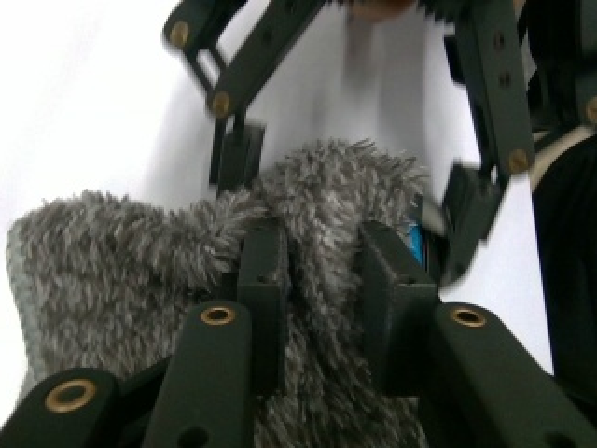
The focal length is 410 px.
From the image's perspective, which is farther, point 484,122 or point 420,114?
point 420,114

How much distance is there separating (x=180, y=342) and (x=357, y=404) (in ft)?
0.138

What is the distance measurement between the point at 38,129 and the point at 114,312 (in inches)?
4.60

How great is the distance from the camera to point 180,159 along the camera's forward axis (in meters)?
0.165

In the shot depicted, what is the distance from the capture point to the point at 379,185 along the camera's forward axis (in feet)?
0.314

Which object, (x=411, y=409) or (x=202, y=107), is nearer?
(x=411, y=409)

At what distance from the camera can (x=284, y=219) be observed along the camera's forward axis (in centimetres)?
9.1

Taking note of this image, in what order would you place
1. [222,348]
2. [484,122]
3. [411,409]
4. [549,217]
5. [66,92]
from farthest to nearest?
[549,217] → [66,92] → [484,122] → [411,409] → [222,348]

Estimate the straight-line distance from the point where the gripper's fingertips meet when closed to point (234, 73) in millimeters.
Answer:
57

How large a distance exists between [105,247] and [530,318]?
150mm

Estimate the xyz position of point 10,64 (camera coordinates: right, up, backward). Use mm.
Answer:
(-128, 71, -174)

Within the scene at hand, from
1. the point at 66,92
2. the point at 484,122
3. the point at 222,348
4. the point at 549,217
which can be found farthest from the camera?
the point at 549,217

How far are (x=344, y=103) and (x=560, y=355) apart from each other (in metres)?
0.183

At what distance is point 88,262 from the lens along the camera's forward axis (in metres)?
0.090

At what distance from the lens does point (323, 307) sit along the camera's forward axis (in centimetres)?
8.6

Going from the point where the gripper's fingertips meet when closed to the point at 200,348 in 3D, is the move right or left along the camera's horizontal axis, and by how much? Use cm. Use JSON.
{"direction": "left", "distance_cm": 1.9}

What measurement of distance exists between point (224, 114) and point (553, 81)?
9.3 cm

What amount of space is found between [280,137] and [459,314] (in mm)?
121

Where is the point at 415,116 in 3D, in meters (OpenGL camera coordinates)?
(0.052, 0.048, -0.183)

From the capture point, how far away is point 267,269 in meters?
0.074

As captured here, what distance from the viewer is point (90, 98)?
171 mm

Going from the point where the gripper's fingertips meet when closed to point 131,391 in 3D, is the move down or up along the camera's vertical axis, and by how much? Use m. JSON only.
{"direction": "down", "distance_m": 0.018}

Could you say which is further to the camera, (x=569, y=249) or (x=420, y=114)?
(x=569, y=249)

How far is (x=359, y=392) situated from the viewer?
0.274 feet

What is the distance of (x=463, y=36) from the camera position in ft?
0.361

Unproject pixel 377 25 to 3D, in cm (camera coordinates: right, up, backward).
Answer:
(3.8, 9.7, -19.9)

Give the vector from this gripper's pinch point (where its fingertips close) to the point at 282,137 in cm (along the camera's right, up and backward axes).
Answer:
(-1.2, 4.5, -5.9)
